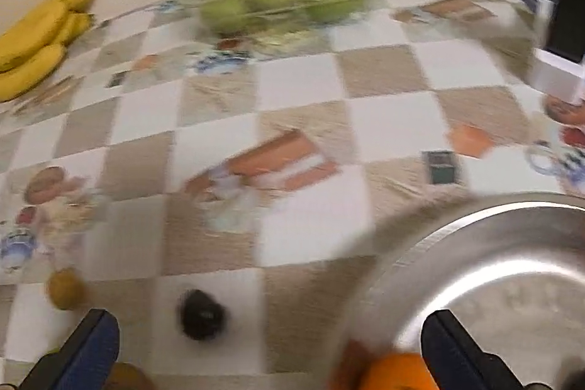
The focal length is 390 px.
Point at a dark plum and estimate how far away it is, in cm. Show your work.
Pixel: (201, 315)
Opposite edges: (178, 306), (225, 329)
Span in pixels = sqrt((225 - 178)^2 + (329 - 306)^2) = 52 px
Physical span: about 2.8 cm
Depth = focal length * physical span / span in pixels = 390 * 2.8 / 52 = 21.0 cm
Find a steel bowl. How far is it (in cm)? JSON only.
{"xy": [521, 226], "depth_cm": 17.2}
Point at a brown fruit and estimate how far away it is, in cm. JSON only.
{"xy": [65, 287], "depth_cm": 22.5}
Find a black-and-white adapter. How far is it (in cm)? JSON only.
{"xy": [564, 37], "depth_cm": 20.2}
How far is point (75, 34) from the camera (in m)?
0.448
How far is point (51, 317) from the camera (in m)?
0.238
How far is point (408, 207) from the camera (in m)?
0.220
